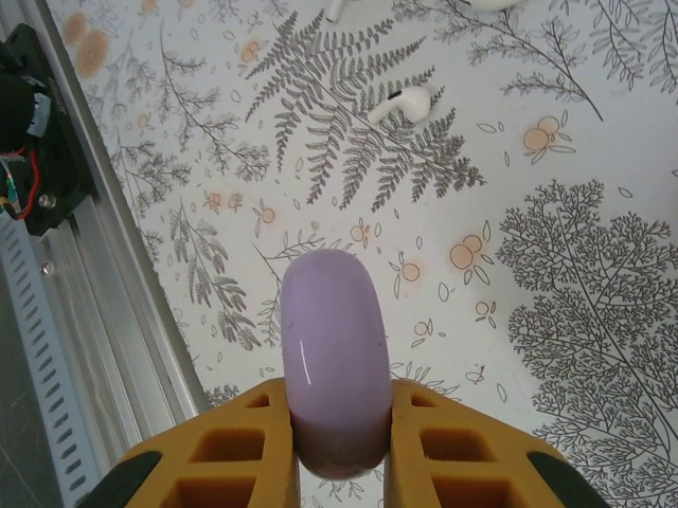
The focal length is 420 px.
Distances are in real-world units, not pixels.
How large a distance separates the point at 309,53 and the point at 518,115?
0.123 meters

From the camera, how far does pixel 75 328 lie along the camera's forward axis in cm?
29.6

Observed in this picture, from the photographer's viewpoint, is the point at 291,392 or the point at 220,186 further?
the point at 220,186

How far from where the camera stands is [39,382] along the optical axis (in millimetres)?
305

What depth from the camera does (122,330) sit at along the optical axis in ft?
0.904

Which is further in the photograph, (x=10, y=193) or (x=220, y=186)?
(x=10, y=193)

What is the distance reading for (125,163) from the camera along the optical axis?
0.297m

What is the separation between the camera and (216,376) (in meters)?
0.237

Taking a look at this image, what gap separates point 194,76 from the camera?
278 millimetres

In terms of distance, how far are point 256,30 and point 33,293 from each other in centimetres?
26.2

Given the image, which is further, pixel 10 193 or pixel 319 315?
pixel 10 193

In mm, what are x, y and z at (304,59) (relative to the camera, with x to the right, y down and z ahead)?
(-21, -112, 240)

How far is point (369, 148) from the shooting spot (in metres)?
0.215

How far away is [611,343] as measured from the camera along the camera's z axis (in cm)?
15.9

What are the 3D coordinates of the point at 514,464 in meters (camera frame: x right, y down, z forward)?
(0.026, 0.031, 0.061)

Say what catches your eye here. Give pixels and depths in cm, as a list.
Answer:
- white earbud (403,104): 19.8 cm
- pale purple rounded charging case (331,365): 7.3 cm
- metal rail (64,318): 30.3 cm

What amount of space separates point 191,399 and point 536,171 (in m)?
0.219

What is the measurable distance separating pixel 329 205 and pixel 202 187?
0.092 metres
